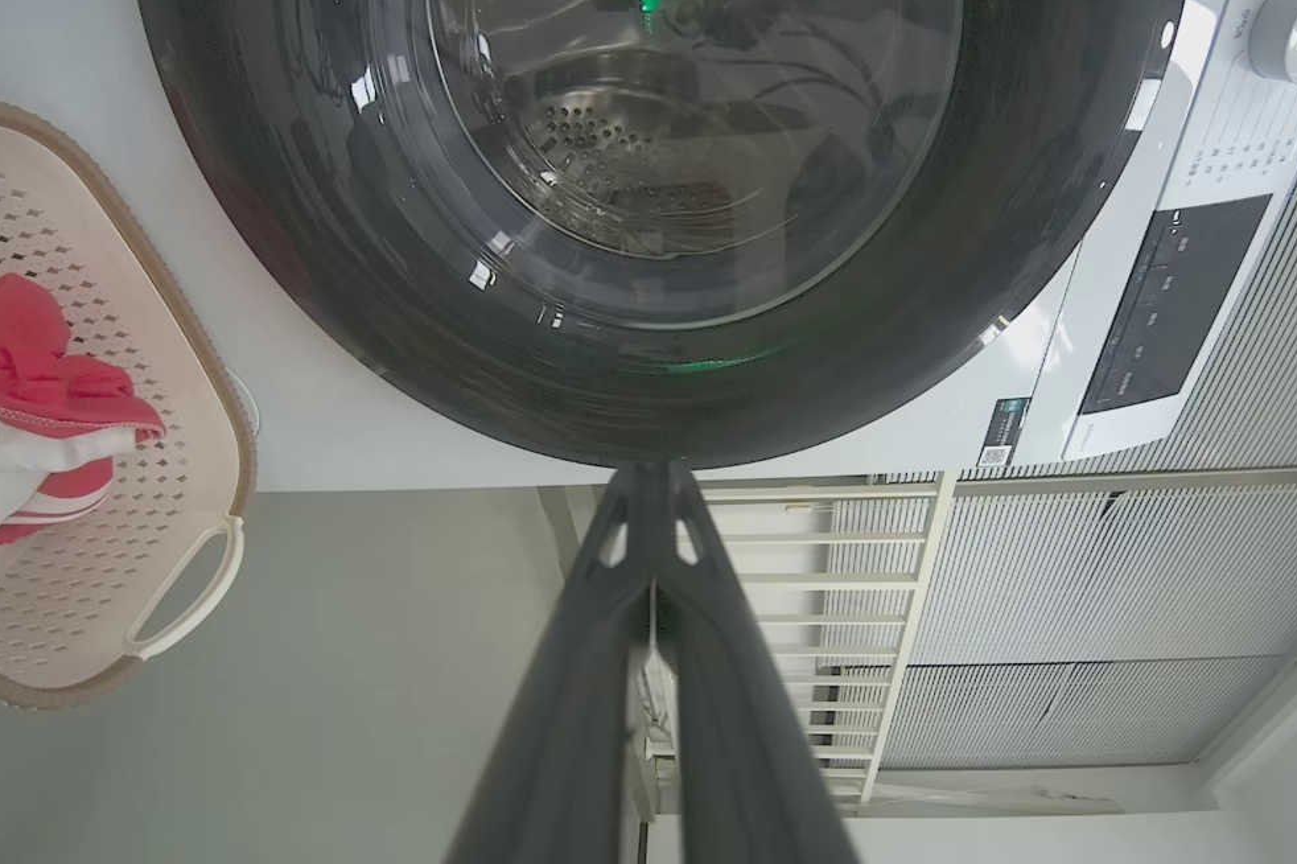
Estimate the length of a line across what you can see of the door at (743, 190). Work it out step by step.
Real span ≈ 48.2 cm
Edges: (214, 190), (1108, 190)
Apparent span = 1108 − 214 = 894 px
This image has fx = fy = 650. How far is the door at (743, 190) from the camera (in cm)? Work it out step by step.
Depth = focal length × real span / apparent span = 650 × 48.2 / 894 = 35.0 cm
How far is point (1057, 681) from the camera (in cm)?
216.6
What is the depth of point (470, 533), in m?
1.224
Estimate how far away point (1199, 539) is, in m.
1.754
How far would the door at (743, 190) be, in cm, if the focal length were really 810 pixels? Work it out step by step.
Depth = focal length × real span / apparent span = 810 × 48.2 / 894 = 43.7 cm
